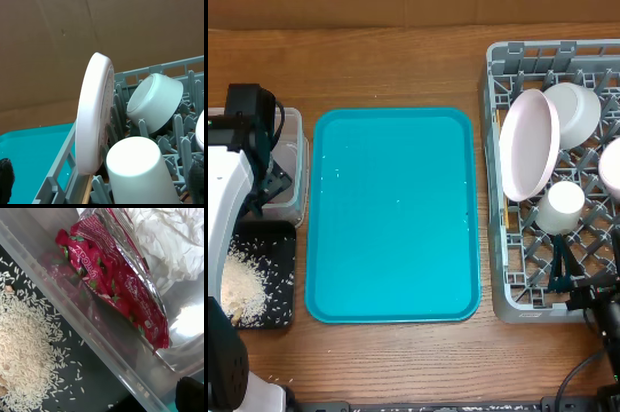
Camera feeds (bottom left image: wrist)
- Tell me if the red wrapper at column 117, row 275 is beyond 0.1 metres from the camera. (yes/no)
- yes
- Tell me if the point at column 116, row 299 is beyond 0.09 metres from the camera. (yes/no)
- yes
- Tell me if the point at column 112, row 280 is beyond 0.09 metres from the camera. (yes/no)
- yes
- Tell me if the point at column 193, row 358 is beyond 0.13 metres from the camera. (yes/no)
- yes
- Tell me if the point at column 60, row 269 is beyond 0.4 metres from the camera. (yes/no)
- no
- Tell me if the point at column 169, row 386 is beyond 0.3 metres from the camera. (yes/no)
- no
